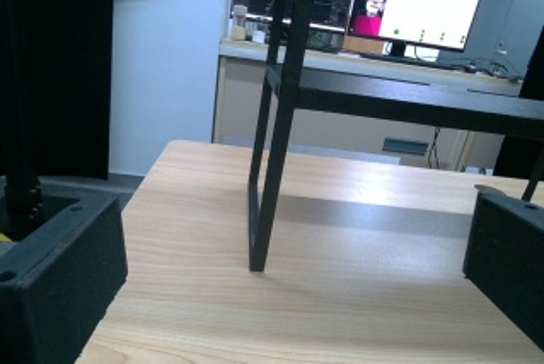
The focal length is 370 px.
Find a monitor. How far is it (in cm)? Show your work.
Pixel: (415, 12)
Edges: (350, 17), (473, 17)
Size in the image = 473 - 350 = 123 px
Actual size: about 61.1 cm
Distance = focal length * actual size / size in the image = 370 * 61.1 / 123 = 183.8 cm
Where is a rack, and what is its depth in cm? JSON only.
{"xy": [324, 91], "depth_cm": 27.0}
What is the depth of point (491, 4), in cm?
344.3
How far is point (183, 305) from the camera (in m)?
0.271
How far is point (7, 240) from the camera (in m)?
1.257
